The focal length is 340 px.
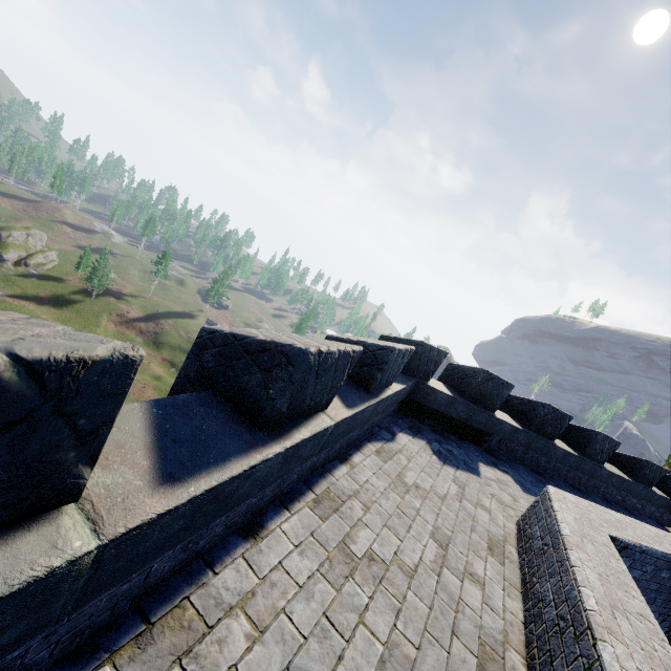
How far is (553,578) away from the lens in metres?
4.36

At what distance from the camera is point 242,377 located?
10.5ft

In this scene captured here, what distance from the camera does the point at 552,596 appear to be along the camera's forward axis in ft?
13.6

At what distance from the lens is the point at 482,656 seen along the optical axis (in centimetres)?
353

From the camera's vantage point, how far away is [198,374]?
3455mm

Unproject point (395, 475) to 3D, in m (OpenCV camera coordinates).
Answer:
(1.06, 2.46, 5.90)

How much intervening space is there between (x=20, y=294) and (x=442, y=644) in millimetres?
72387

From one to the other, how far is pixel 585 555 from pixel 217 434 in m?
5.14

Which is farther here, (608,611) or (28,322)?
(608,611)

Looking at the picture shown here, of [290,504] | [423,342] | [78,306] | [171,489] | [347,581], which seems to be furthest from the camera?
[78,306]

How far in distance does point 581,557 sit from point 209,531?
4.74m

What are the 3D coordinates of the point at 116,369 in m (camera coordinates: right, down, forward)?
(-0.96, 0.15, 1.48)

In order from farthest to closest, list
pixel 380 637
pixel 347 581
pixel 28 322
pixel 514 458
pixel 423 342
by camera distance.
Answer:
pixel 514 458 → pixel 423 342 → pixel 347 581 → pixel 380 637 → pixel 28 322

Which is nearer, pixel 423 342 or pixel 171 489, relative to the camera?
pixel 171 489

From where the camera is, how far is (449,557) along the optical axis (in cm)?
466

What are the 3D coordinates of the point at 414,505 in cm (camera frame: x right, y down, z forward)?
(126, 272, 536)

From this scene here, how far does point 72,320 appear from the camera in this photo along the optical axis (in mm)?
56812

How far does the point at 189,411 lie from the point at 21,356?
1.77 meters

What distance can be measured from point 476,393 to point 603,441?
615 cm

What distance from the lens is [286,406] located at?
3.20 meters

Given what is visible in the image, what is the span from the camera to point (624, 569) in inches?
187

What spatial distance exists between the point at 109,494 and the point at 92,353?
38.4 inches

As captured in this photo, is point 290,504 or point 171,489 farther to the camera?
point 290,504
